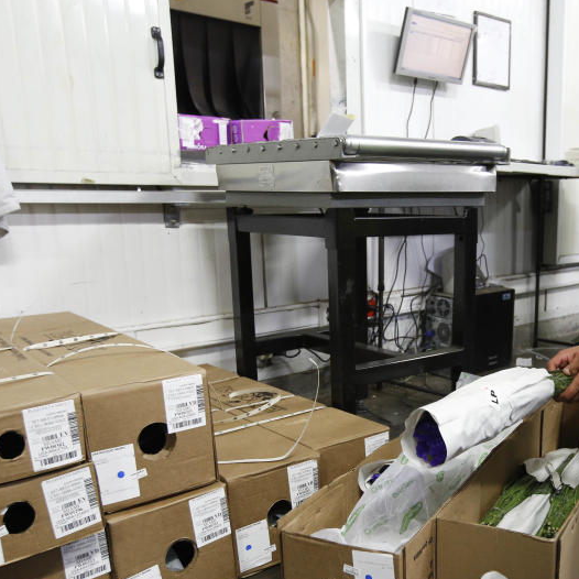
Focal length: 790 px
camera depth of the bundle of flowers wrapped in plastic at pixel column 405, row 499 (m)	1.6
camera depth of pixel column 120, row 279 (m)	2.5
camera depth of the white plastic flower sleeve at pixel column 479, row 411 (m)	1.5
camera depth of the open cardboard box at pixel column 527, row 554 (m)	1.4
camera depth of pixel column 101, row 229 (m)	2.4
